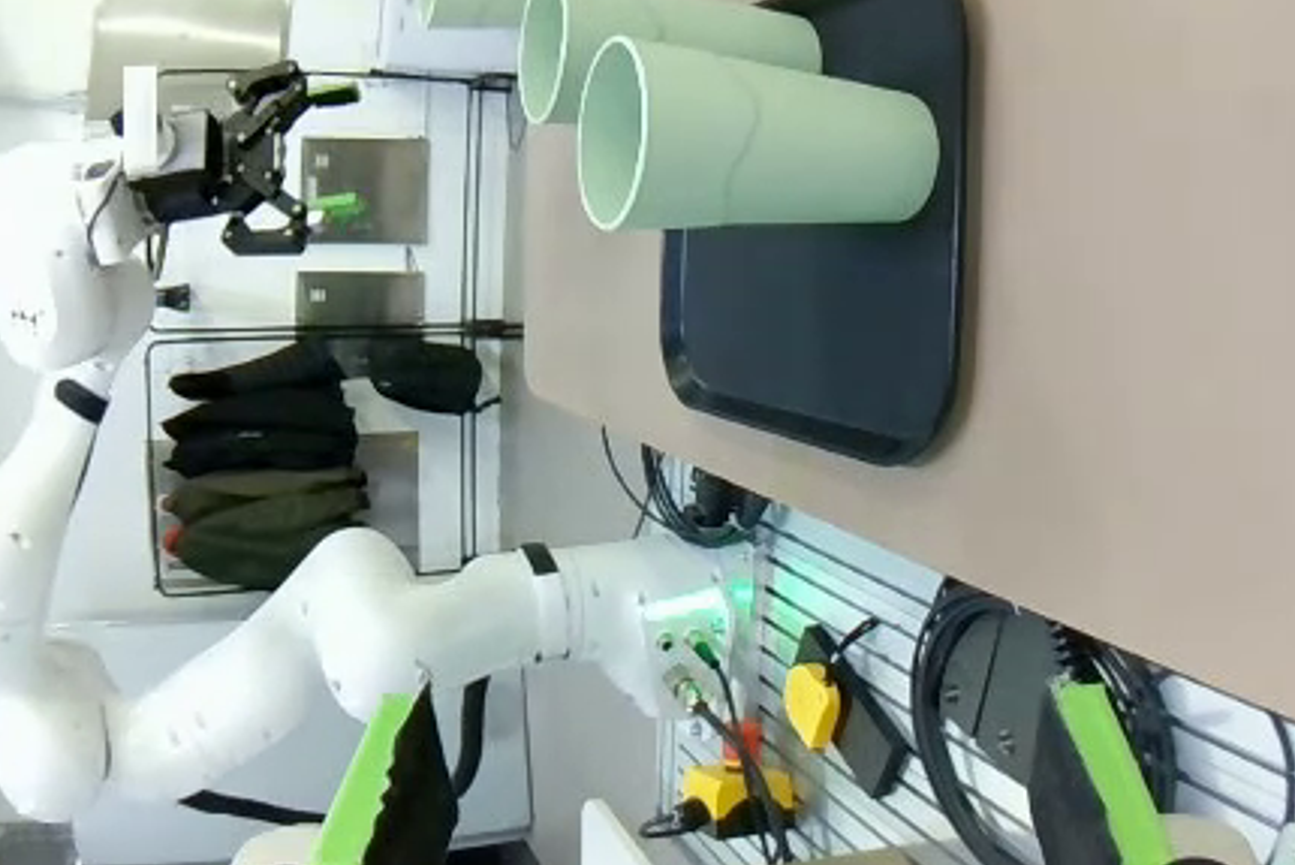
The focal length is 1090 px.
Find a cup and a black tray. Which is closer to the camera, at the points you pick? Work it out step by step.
Cup: pixel (697, 140), depth ≈ 44.8 cm
Black tray: pixel (805, 333), depth ≈ 63.7 cm
Depths: 44.8 < 63.7
Closer to the camera: cup
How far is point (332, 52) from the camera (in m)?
4.047
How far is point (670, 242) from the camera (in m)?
0.791
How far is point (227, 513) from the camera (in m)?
3.805
